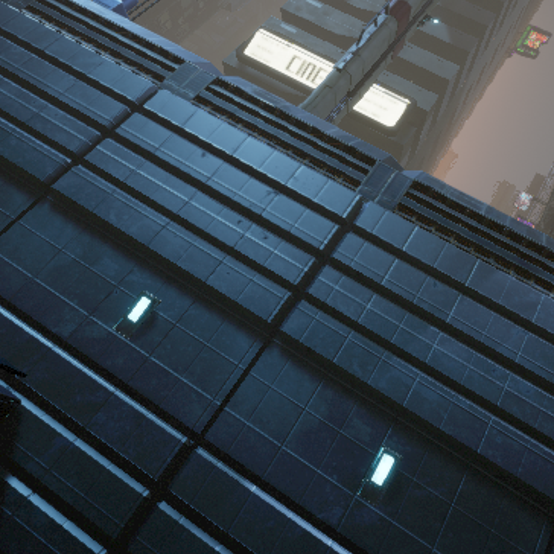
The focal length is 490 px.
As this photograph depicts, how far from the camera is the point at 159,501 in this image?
906 cm

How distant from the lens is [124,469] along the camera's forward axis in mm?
9096

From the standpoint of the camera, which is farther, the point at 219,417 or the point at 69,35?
the point at 69,35

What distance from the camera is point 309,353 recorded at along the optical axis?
9496 mm

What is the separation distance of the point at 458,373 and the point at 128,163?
8417 millimetres

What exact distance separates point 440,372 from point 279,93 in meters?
22.6

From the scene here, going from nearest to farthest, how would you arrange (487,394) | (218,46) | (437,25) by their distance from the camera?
(487,394) → (437,25) → (218,46)

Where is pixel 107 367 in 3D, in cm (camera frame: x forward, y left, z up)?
(983, 305, -162)

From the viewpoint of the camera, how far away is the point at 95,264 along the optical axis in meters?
10.7

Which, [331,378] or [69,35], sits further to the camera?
[69,35]

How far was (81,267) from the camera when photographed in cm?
1070

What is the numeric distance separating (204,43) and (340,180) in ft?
252

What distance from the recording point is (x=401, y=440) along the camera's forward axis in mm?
8879

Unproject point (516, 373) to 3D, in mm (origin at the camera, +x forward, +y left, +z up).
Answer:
(9157, -4708, -1891)

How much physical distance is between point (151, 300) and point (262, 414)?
314 cm

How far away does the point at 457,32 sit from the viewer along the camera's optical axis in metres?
28.8

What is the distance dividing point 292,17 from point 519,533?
30.8m

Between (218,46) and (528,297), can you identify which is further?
(218,46)

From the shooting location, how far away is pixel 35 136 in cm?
1208

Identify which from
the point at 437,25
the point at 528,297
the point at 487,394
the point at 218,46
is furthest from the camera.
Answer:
the point at 218,46

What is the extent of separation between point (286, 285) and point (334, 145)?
422cm

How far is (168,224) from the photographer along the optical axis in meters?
10.7

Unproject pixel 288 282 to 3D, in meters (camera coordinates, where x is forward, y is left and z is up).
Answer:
(10.05, -0.28, -0.08)
